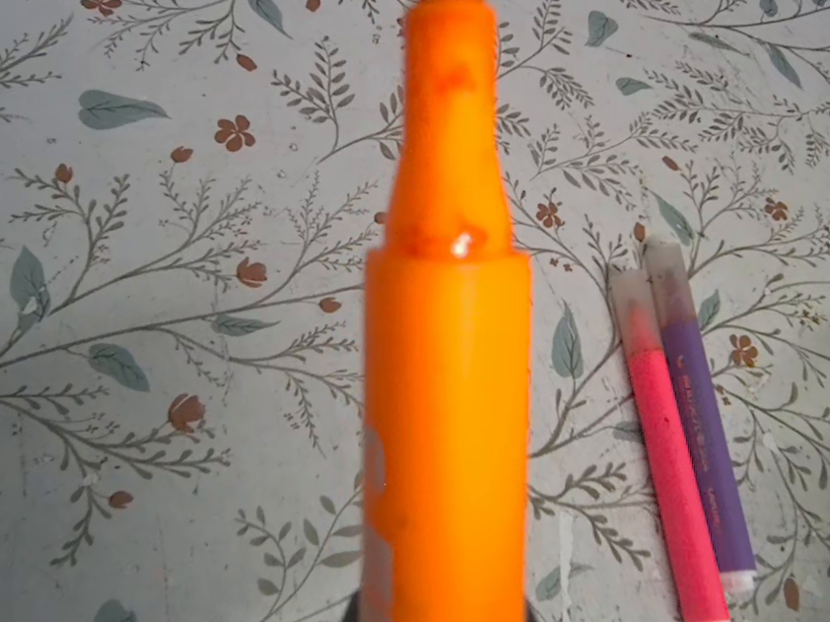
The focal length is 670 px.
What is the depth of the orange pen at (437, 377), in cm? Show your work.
Physical size ≈ 1.3 cm
Edge pixels: (365, 376), (529, 379)
Apparent size = √((529 - 365)² + (379 - 376)²) = 164 px
Distance from the camera = focal length · physical size / apparent size = 670 · 1.3 / 164 = 5.3 cm
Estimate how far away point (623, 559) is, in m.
0.246
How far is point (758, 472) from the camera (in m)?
0.279
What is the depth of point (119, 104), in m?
0.266
